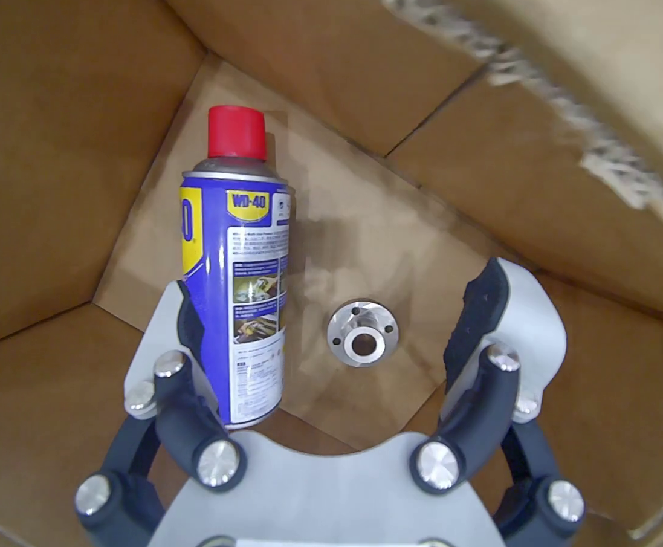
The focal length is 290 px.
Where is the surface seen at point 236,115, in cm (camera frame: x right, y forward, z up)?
(-5.2, 15.2, 8.5)

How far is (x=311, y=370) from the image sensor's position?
9.61 inches

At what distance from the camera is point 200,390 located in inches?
3.19

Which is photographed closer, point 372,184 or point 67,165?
point 67,165

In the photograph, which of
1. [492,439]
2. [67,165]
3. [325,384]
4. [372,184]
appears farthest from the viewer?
[325,384]

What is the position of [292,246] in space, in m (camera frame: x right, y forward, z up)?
(-0.031, 0.218, 0.020)

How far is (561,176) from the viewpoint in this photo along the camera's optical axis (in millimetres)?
79

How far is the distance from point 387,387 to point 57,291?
0.830 feet

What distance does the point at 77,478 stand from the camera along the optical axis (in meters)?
0.136

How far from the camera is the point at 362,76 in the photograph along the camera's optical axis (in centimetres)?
9.8

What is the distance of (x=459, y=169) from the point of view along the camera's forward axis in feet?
0.415

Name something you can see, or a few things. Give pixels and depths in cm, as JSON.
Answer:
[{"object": "blue spray can", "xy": [246, 271], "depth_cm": 16.0}, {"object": "small metal flange", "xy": [361, 341], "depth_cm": 21.7}]

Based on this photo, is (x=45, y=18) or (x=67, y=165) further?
(x=67, y=165)

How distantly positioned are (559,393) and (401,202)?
151 millimetres

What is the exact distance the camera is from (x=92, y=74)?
0.126 m

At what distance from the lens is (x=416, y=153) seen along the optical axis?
14.3 cm

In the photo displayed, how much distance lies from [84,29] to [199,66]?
0.087 m

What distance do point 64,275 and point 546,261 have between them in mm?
315
